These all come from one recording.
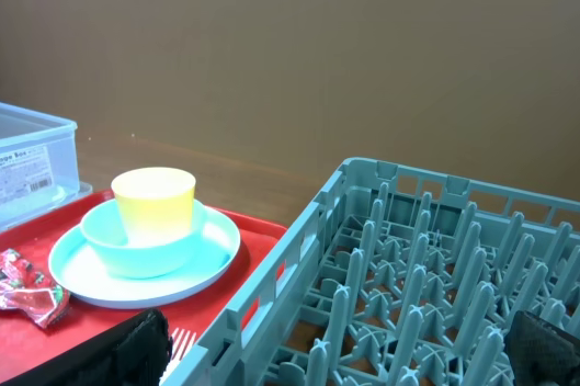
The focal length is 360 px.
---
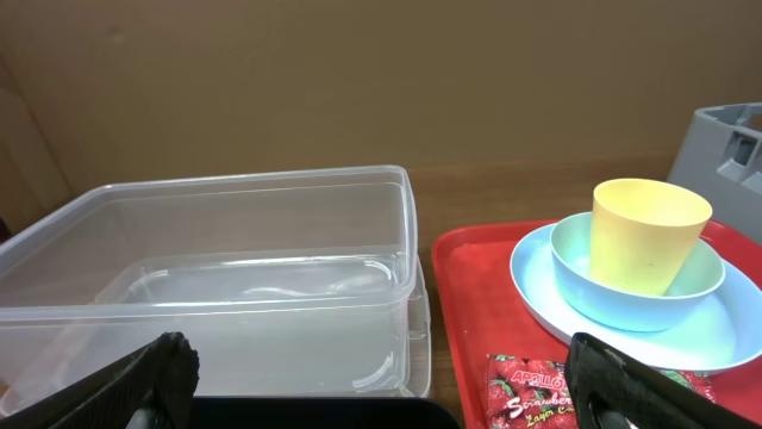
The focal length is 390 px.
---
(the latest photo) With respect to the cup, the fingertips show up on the left side of the frame.
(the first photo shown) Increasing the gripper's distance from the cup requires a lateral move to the right.
